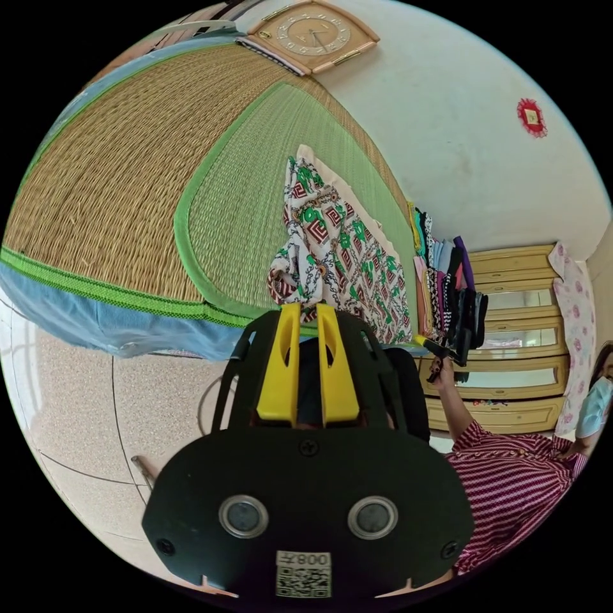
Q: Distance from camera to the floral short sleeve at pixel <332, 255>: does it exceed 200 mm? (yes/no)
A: yes
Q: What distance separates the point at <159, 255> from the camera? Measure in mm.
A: about 148 mm
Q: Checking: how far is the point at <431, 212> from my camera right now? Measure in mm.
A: about 1246 mm
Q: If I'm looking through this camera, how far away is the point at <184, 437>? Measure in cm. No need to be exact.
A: about 62 cm
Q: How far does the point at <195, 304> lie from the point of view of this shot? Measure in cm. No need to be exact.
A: about 17 cm
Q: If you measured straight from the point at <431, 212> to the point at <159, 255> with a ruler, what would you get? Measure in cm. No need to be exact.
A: about 186 cm
